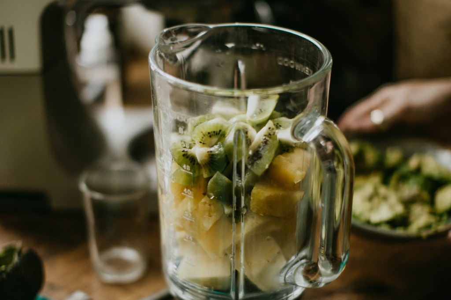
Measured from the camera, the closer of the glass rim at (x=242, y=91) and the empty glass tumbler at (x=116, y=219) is the glass rim.
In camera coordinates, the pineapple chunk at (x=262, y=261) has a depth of 53 centimetres.
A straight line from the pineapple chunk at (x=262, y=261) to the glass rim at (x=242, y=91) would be 13 centimetres long.
